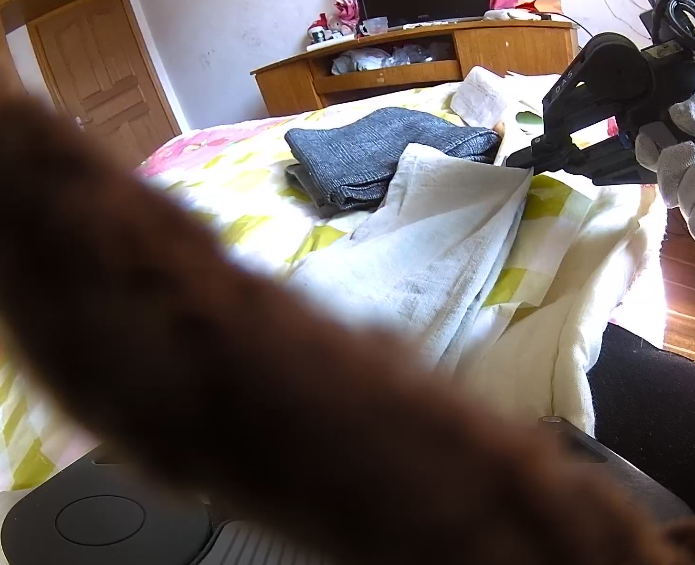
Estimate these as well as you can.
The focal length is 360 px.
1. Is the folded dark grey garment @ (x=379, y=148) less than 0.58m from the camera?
Yep
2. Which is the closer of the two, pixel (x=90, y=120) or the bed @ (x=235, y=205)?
The bed @ (x=235, y=205)
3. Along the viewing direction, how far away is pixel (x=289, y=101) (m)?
1.472m
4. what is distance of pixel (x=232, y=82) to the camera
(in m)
2.179m
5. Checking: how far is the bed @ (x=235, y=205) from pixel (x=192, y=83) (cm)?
272.5cm
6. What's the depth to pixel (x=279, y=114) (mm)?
1557mm
